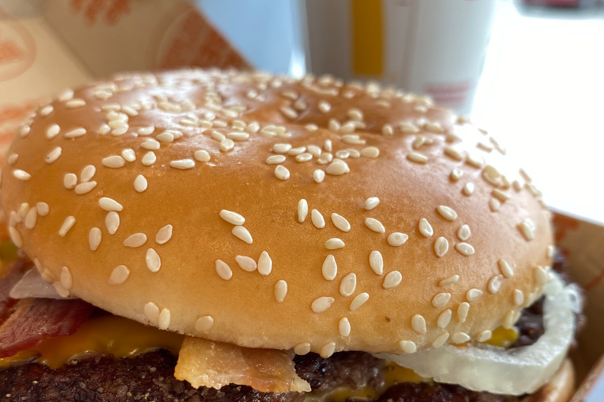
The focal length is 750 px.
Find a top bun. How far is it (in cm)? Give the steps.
Pixel: (277, 212)
Edge pixels: (5, 174), (549, 250)
Apparent size = √((549 - 5)² + (250 - 174)²) = 549 px
Actual size ≈ 9.9 cm
Depth = focal length · actual size / apparent size = 750 · 9.9 / 549 = 13.5 cm
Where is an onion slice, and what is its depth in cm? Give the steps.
Pixel: (501, 360)
Edge pixels: (380, 357), (576, 322)
Apparent size = √((576 - 380)² + (357 - 322)²) = 199 px
Actual size ≈ 4.1 cm
Depth = focal length · actual size / apparent size = 750 · 4.1 / 199 = 15.5 cm
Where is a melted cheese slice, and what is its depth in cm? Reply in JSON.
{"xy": [72, 347], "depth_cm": 13.7}
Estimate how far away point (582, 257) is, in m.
0.21
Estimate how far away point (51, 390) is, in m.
0.13
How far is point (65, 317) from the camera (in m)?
0.14
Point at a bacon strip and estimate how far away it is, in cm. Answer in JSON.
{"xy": [39, 322], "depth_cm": 13.8}
